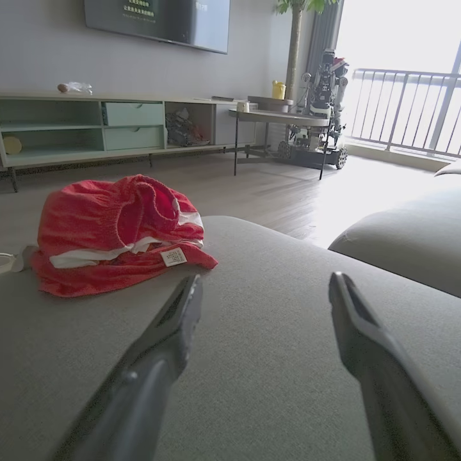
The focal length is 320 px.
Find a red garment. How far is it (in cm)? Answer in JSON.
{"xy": [113, 223], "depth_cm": 37.5}
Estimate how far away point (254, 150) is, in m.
3.282
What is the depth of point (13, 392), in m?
0.264
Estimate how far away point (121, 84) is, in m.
2.323
